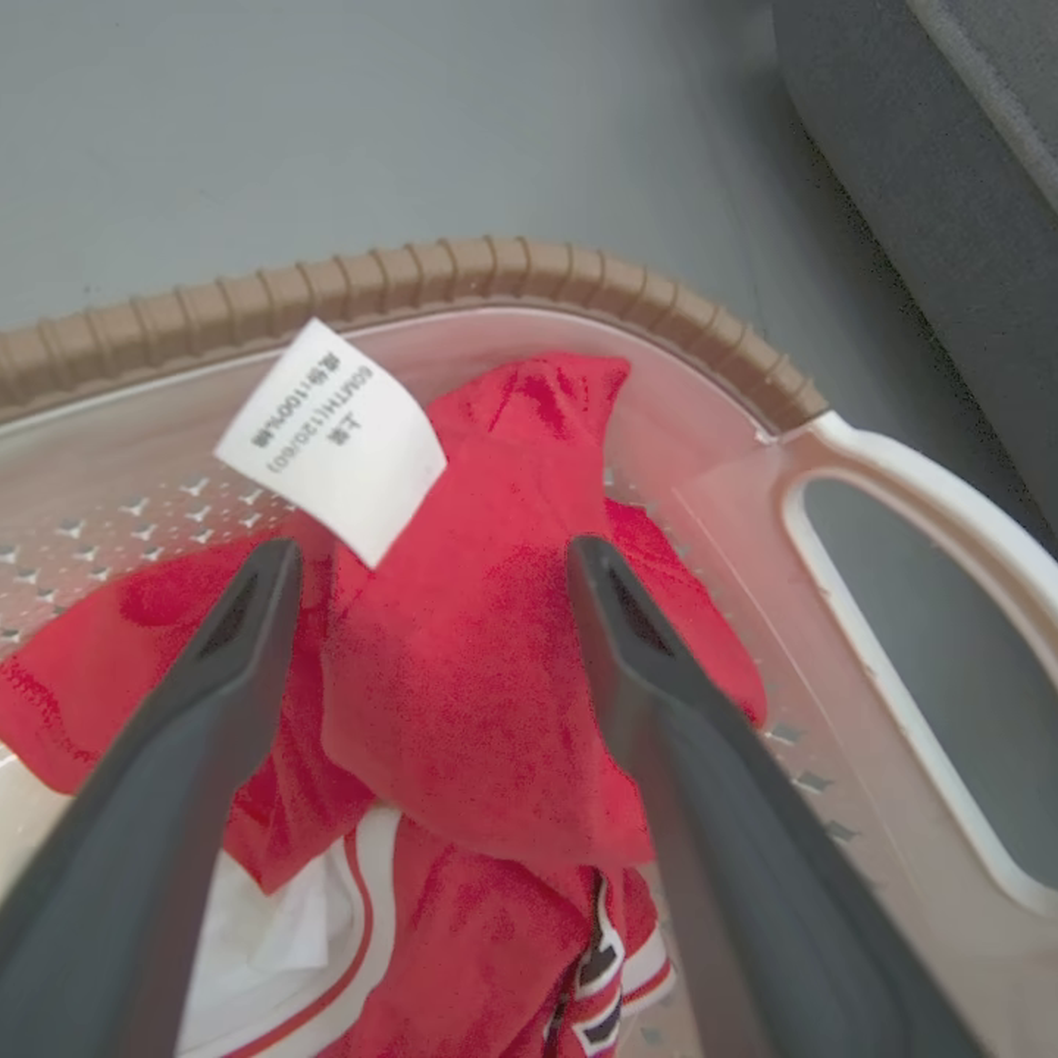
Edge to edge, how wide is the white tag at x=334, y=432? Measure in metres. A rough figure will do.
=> 0.03 metres
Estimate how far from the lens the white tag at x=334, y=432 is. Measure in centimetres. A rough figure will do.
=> 10 centimetres
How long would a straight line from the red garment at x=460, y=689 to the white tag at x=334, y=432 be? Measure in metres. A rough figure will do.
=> 0.04 metres
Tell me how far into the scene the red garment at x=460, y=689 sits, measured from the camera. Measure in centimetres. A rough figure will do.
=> 11 centimetres
